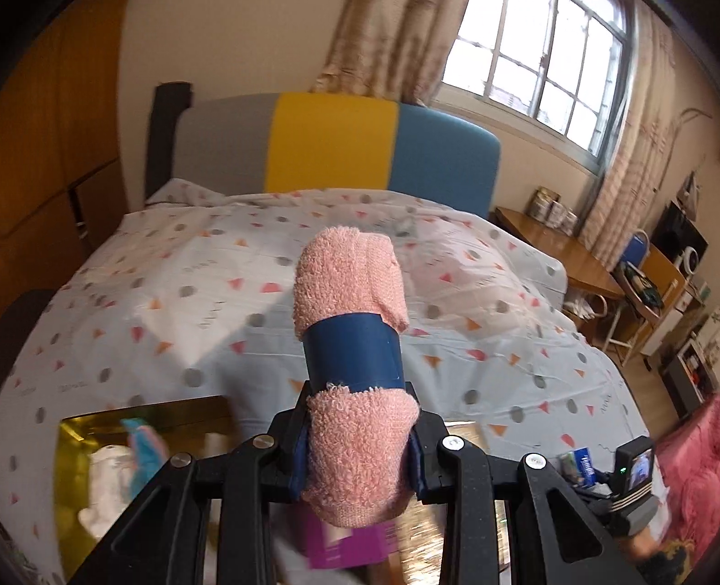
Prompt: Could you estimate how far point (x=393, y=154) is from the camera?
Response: Point (x=393, y=154) sits about 77.8 centimetres away.

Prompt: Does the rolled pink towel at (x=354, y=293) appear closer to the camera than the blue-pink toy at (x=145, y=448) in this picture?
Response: Yes.

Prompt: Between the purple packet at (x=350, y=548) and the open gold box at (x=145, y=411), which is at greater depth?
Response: The open gold box is further.

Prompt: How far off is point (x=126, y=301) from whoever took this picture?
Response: Close to 37.5 centimetres.

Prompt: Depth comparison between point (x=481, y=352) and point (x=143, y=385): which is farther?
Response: Probably point (x=481, y=352).

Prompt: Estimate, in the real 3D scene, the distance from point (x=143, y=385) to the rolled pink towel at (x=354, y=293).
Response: 37.2 centimetres

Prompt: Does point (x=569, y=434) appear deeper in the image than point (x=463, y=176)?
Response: No.

